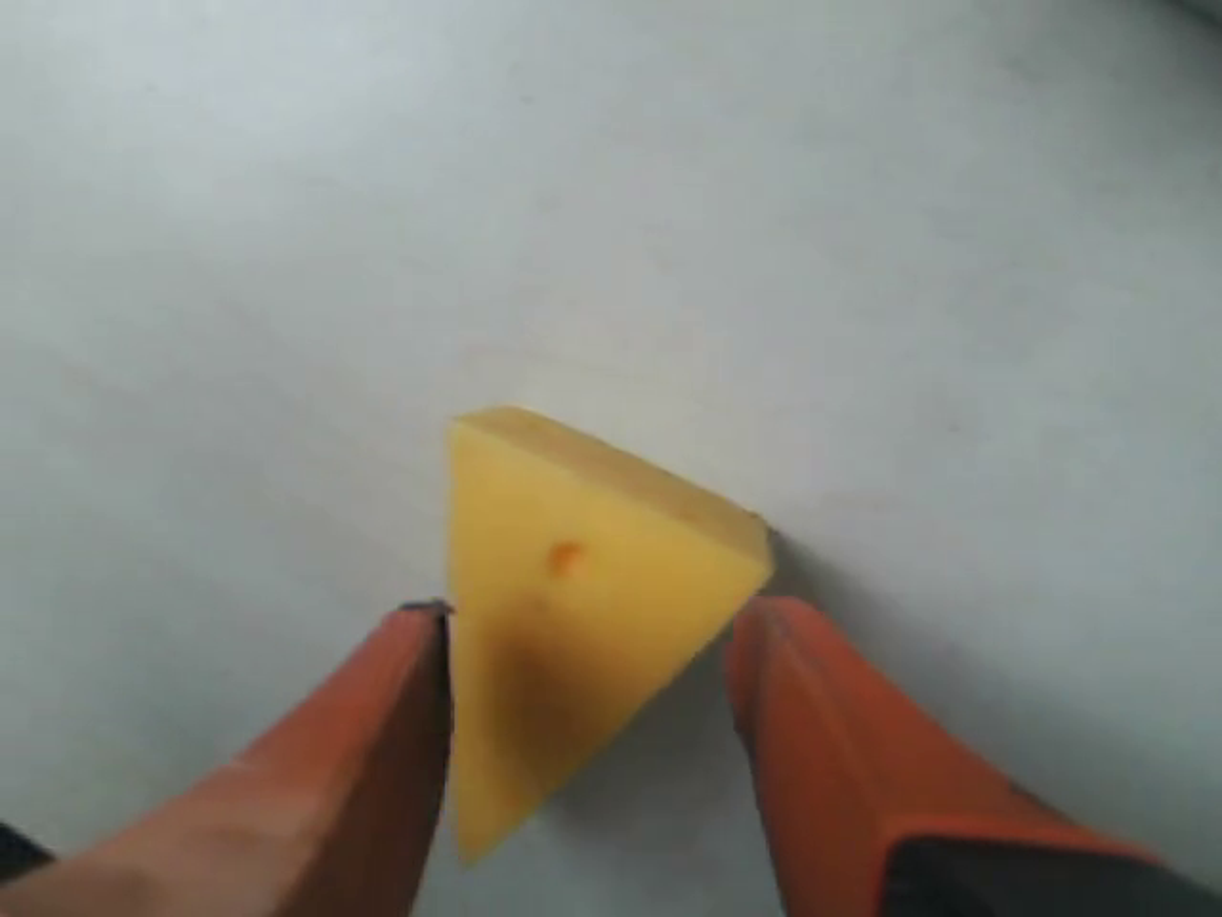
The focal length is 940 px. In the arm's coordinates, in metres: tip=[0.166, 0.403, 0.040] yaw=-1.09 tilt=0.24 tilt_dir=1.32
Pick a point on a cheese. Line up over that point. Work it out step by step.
Cheese: pixel (575, 575)
Going straight down, the gripper lands at: (624, 615)
Gap right in the picture ≈ -0.008 m
Gap up in the picture ≈ 0.005 m
Picture right, in the arm's axes = (cos(yaw), sin(yaw)) = (cos(-1.09), sin(-1.09)) = (0.462, -0.887)
Picture up, in the arm's axes = (-sin(yaw), cos(yaw)) = (0.887, 0.462)
Move = gap right × picture right + gap up × picture up = -0.008 × (0.462, -0.887) + 0.005 × (0.887, 0.462) = (0.001, 0.009) m
New position = tip + move = (0.166, 0.403) + (0.001, 0.009) = (0.167, 0.412) m
Distance to move = √(0.001² + 0.009²) = 0.009 m
Already lined up (within 0.02 m)? 0.009 < 0.02, so yes
